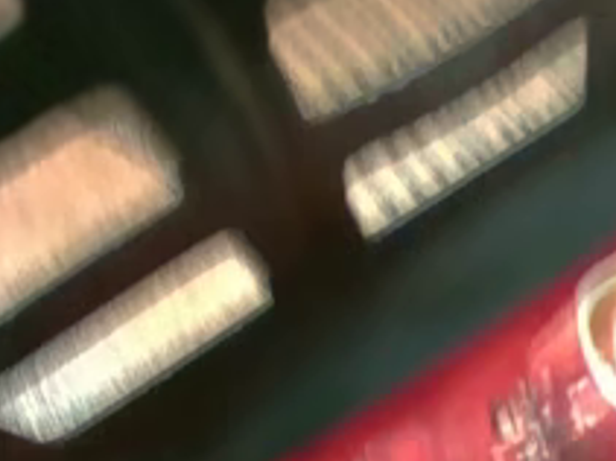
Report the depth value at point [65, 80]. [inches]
The depth is 2.4 inches.
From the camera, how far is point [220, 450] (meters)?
The depth is 0.109 meters.
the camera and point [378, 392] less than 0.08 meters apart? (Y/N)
N
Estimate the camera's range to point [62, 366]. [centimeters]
That's 8.6 centimeters.
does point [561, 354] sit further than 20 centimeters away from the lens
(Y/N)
N
